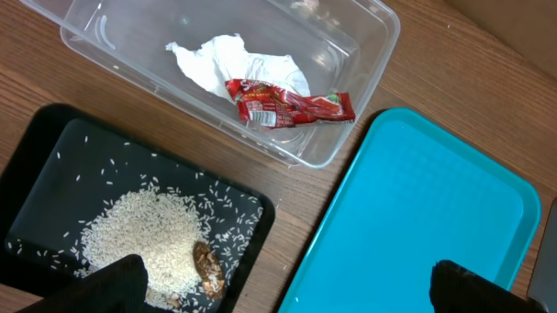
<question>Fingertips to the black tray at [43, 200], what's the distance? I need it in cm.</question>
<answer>~35.9 cm</answer>
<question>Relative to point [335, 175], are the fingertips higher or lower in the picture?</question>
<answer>lower</answer>
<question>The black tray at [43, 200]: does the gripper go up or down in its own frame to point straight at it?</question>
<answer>down</answer>
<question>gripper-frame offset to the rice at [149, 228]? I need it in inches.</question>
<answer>6.5 in left, then 5.8 in down, then 8.3 in forward</answer>
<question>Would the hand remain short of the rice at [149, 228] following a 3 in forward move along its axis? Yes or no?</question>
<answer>yes</answer>
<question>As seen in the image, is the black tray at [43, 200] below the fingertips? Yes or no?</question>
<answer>no</answer>
